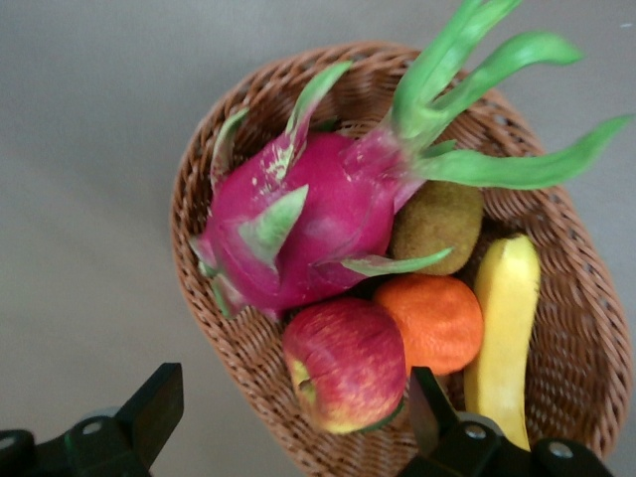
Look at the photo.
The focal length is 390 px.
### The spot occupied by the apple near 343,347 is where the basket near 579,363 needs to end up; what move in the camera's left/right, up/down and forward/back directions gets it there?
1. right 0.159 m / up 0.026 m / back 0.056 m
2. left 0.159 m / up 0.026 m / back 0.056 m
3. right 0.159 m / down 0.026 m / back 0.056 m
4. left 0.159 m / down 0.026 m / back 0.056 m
2.

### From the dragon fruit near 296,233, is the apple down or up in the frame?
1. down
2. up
1.

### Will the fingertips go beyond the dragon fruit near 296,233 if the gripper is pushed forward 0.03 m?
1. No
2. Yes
2.

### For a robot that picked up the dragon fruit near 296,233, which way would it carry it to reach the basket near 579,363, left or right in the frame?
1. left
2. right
2.

